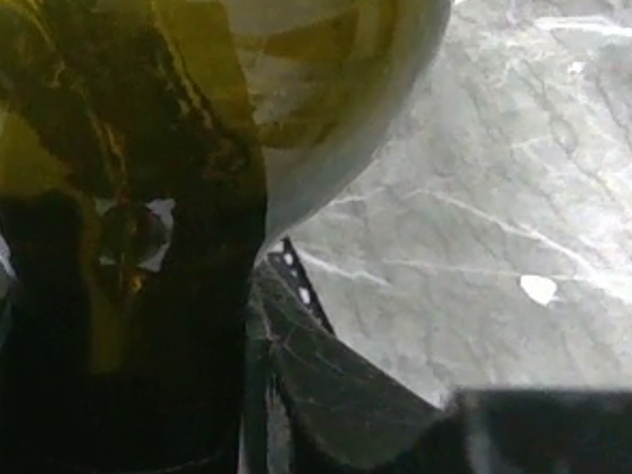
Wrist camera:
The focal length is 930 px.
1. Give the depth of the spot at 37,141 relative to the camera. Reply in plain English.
From the lens, the spot at 37,141 is about 0.092 meters away.
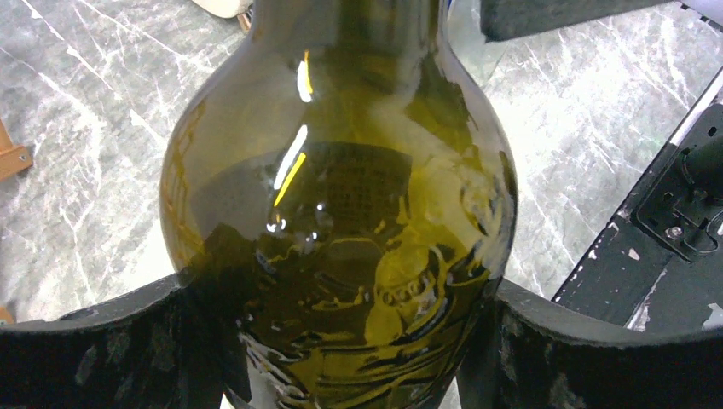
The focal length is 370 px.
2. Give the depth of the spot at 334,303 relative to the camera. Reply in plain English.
From the lens, the spot at 334,303 is about 0.076 meters away.
